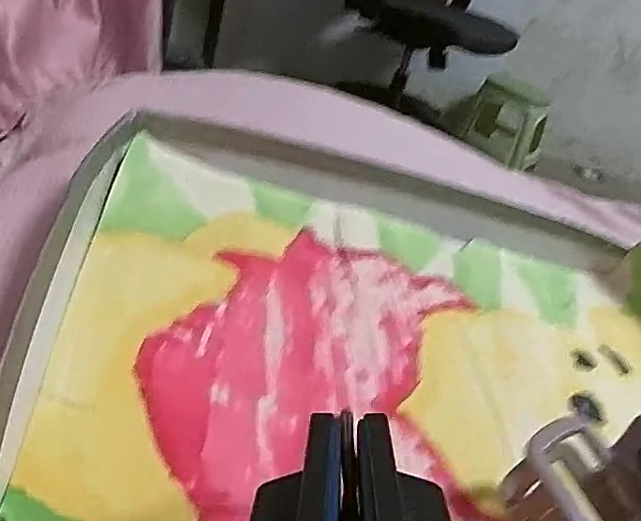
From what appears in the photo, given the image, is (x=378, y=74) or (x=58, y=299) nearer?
(x=58, y=299)

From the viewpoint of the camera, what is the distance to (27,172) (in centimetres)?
30.8

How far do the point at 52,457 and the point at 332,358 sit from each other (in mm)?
119

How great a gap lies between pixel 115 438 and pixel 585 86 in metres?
2.35

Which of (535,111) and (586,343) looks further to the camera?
(535,111)

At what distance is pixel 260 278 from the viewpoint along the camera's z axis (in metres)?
0.26

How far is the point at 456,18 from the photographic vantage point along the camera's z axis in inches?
61.57

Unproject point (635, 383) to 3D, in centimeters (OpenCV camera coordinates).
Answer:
(18.1, 7.0, 29.1)

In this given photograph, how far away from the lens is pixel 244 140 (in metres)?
0.31

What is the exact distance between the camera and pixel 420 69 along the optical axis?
1.95m

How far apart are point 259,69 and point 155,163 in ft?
6.10

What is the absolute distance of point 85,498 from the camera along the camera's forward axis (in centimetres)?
14.7

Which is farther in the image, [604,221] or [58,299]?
[604,221]

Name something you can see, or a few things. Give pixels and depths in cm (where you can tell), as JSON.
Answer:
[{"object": "silver metal bracelet", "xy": [571, 509]}, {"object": "shallow tray", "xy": [18, 373], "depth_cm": 15.4}]

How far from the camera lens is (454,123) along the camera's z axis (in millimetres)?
2059

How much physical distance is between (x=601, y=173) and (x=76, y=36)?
7.366ft

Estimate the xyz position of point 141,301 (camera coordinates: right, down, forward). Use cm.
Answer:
(-7.2, 1.6, 22.4)

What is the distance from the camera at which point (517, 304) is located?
0.31 m
